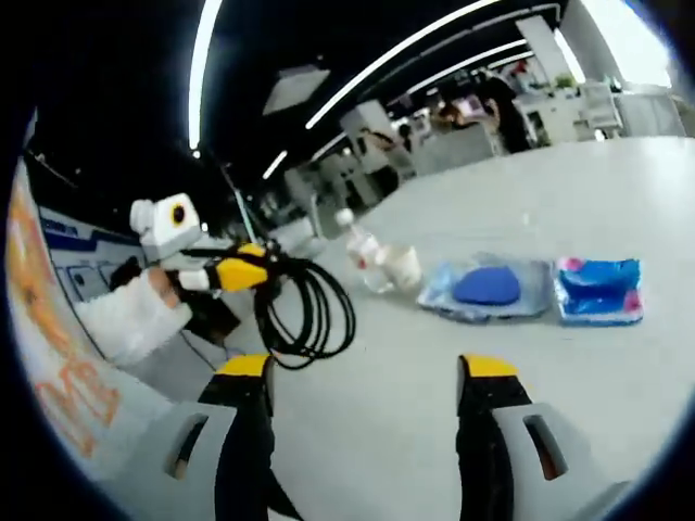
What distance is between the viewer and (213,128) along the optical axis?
8.716 ft

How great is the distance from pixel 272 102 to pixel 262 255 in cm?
367.5

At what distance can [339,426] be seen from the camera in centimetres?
23.1

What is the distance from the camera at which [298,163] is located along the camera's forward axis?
4634 mm

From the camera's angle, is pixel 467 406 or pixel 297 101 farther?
pixel 297 101

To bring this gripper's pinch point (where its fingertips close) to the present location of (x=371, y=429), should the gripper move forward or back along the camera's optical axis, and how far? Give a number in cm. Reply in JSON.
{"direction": "forward", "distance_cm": 8.2}

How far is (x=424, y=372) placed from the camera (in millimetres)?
249

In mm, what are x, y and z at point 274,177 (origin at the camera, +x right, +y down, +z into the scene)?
(-1884, -1701, 4600)

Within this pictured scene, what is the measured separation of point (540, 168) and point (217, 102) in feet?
11.580

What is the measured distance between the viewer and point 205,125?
8.041 ft

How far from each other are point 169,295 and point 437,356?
349 millimetres

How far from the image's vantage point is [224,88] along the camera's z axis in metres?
2.010

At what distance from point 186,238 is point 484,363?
11.93 inches

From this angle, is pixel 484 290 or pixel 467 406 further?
pixel 484 290

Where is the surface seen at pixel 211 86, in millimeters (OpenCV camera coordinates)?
(-1859, -2108, 1820)

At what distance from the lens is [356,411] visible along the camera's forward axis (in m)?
0.242

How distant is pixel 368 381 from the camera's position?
280 mm

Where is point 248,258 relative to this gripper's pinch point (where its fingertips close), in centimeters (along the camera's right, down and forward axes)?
(-12.2, -5.1, 8.2)

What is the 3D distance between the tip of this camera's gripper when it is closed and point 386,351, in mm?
207

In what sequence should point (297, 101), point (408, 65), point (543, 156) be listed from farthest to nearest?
point (408, 65) → point (297, 101) → point (543, 156)

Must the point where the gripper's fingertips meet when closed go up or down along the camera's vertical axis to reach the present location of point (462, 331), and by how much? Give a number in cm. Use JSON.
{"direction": "down", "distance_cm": 4.6}

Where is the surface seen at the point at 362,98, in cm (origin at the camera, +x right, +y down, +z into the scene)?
(4.1, -318.2, 388.8)

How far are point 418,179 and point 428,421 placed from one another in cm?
115.3

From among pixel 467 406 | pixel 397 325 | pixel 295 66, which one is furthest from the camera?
pixel 295 66

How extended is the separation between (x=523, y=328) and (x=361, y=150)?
11.993 feet

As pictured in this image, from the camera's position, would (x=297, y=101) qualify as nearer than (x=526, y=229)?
No

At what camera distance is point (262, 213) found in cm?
461.9
